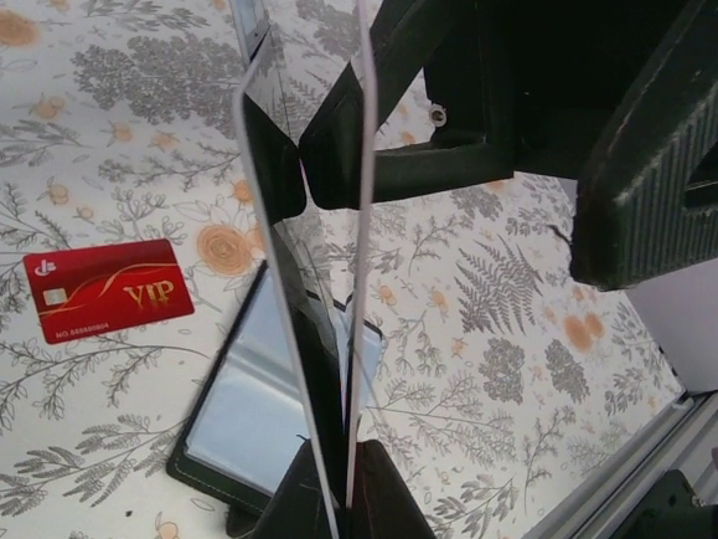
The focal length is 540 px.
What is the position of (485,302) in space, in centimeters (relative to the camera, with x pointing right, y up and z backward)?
(11.6, -3.0, -50.2)

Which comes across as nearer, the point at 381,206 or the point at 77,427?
the point at 77,427

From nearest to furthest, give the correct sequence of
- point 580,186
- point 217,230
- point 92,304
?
point 580,186
point 92,304
point 217,230

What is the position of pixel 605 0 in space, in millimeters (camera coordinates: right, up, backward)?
(56, 61, -125)

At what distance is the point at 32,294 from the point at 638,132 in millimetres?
298

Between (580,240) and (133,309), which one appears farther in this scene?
(133,309)

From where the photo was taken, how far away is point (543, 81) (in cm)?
14.2

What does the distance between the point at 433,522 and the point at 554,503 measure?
0.130 meters

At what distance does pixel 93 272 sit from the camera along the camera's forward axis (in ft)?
0.990

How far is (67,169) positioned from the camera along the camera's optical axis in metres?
0.322

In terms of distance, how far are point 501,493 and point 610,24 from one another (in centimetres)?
36.1

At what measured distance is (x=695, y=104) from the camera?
65 mm

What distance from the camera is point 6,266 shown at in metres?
0.277

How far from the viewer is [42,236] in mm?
294

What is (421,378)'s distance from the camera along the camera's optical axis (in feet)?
1.350

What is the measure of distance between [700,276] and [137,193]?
2.192 ft

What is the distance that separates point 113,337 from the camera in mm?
292

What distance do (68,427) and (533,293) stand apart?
0.439 metres

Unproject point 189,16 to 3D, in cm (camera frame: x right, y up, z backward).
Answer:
(-14.5, 21.4, -44.8)

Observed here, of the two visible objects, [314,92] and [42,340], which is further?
[314,92]

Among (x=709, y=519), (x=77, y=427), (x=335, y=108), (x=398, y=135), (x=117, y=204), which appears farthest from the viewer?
(x=398, y=135)

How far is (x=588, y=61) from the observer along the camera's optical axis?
0.436 feet

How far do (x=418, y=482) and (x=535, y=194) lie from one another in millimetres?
408
